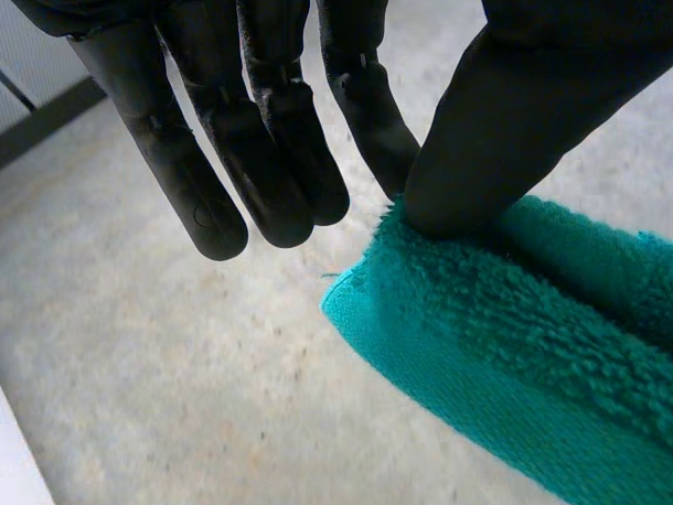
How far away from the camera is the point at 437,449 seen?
2.010 ft

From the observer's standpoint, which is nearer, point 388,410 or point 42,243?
point 388,410

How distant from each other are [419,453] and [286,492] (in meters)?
0.199

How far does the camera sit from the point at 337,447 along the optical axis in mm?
638

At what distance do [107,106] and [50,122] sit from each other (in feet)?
0.505

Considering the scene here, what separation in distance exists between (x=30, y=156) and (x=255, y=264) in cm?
79.3

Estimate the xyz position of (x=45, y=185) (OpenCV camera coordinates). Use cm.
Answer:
(-73.1, -16.8, 107.8)

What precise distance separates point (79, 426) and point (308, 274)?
46.7 centimetres

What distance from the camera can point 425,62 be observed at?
106.1cm

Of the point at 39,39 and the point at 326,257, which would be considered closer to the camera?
the point at 326,257

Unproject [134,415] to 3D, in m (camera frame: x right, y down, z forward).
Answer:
(-0.339, 0.273, 0.721)

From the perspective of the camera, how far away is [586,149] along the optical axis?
32.87 inches

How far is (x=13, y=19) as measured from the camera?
3.314 ft

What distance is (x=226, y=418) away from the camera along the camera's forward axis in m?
0.690

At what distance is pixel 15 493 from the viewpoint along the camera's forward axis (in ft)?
2.025

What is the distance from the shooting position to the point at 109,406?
73.7 cm

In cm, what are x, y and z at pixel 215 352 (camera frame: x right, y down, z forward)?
(-21.0, 17.4, 75.3)

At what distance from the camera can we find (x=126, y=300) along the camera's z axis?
0.847 m

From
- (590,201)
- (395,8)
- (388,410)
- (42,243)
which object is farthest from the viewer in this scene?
(395,8)

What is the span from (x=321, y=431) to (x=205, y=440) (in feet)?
0.611

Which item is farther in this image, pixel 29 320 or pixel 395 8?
pixel 395 8

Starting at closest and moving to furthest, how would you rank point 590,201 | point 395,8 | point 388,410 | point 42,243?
point 388,410 → point 590,201 → point 42,243 → point 395,8

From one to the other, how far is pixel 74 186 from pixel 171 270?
1.368 ft
